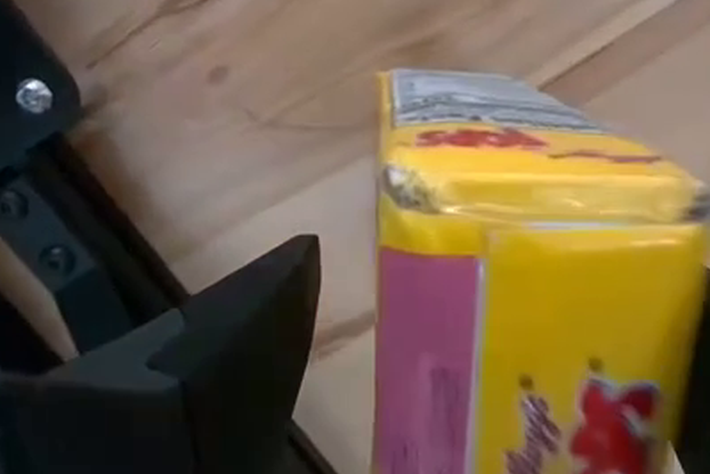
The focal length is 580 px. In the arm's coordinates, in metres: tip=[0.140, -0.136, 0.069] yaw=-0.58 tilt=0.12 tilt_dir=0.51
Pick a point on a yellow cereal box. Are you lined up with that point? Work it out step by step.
Yellow cereal box: pixel (534, 291)
Going straight down, the gripper lands at: (475, 264)
Error right in the image ≈ 0.001 m
Error up in the image ≈ 0.015 m (measured in the arm's xy plane; from this camera angle, the point appears below the landing spot)
Image right, in the arm's axes = (cos(yaw), sin(yaw)) = (cos(-0.58), sin(-0.58)) = (0.836, -0.548)
Image up, in the arm's axes = (-sin(yaw), cos(yaw)) = (0.548, 0.836)
Move = error right × image right + error up × image up = 0.001 × (0.836, -0.548) + 0.015 × (0.548, 0.836) = (0.009, 0.012) m
New position = tip + move = (0.140, -0.136) + (0.009, 0.012) = (0.149, -0.124) m
Distance to move = √(0.009² + 0.012²) = 0.015 m
Lined up (within 0.02 m)? 0.015 < 0.02, so yes
